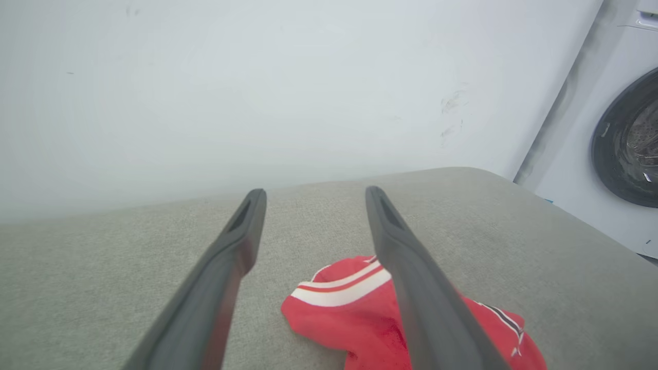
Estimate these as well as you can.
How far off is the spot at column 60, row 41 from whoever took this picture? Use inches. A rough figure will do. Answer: I'd say 14 inches.
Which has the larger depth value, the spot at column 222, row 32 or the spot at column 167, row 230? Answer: The spot at column 222, row 32 is the farther one.
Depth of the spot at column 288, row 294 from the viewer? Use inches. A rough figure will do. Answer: 10 inches or so.
